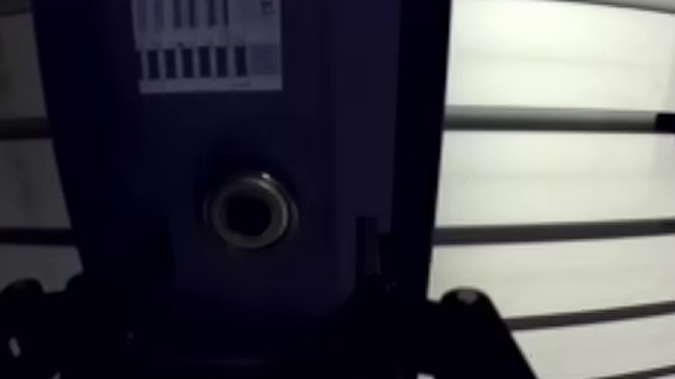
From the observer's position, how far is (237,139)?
0.637ft

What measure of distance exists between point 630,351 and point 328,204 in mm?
185

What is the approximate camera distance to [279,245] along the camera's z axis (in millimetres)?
211

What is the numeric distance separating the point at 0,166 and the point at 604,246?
262 millimetres

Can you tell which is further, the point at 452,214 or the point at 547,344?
the point at 547,344

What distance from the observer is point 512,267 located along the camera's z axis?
9.07 inches

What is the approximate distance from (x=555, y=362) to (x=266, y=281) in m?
0.151

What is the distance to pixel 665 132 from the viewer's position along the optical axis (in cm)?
20.3

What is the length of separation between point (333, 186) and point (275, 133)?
29 millimetres

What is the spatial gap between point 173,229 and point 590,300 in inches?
7.41

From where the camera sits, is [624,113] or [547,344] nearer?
[624,113]

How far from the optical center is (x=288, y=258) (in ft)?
0.714

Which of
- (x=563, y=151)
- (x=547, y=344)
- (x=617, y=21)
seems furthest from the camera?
(x=547, y=344)

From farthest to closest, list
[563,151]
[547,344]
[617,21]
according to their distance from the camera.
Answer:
1. [547,344]
2. [563,151]
3. [617,21]

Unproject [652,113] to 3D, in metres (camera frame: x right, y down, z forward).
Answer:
(0.132, -0.032, 0.207)

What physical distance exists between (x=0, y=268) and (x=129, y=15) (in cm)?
14.2

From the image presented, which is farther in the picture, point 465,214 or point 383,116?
point 465,214

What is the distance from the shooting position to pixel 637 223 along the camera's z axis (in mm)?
228

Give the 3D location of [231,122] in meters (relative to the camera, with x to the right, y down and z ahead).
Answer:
(-0.037, -0.023, 0.191)

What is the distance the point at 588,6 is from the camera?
0.587 feet

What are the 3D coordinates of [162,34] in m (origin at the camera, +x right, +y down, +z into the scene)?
(-0.059, -0.051, 0.176)

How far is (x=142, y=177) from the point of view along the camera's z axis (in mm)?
200

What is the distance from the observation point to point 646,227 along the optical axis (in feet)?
0.747
